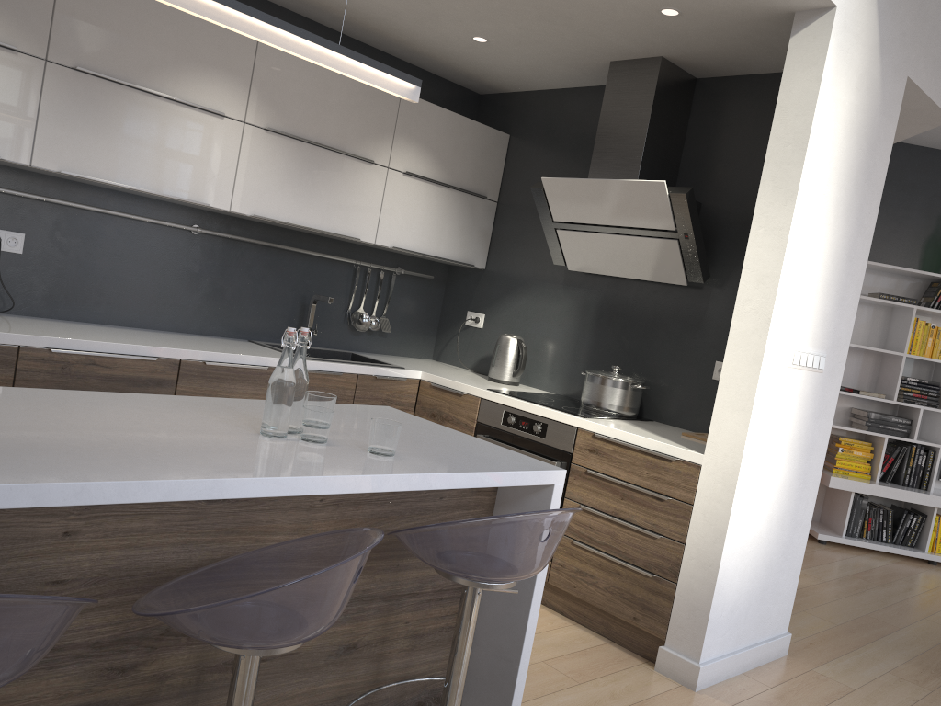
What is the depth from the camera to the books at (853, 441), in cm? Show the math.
Edges: (831, 438), (872, 446)
True span parallel to the image plane: about 32.0 cm
Span in the image = sqrt((872 - 831)^2 + (446 - 438)^2) = 42 px
Focal length: about 810 px
Depth = focal length * true span / span in the image = 810 * 32.0 / 42 = 617.1 cm
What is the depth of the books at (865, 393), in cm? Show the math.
Edges: (840, 388), (885, 397)
True span parallel to the image plane: about 33.9 cm
Span in the image = sqrt((885 - 840)^2 + (397 - 388)^2) = 46 px
Depth = focal length * true span / span in the image = 810 * 33.9 / 46 = 596.9 cm
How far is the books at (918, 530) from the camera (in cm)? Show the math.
Edges: (923, 513), (911, 547)
True span parallel to the image plane: about 26.3 cm
Span in the image = sqrt((923 - 911)^2 + (547 - 513)^2) = 36 px
Depth = focal length * true span / span in the image = 810 * 26.3 / 36 = 591.8 cm
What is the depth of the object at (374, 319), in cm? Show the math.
Edges: (370, 267), (360, 332)
True span parallel to the image plane: about 37.2 cm
Span in the image = sqrt((370 - 360)^2 + (332 - 267)^2) = 66 px
Depth = focal length * true span / span in the image = 810 * 37.2 / 66 = 456.5 cm
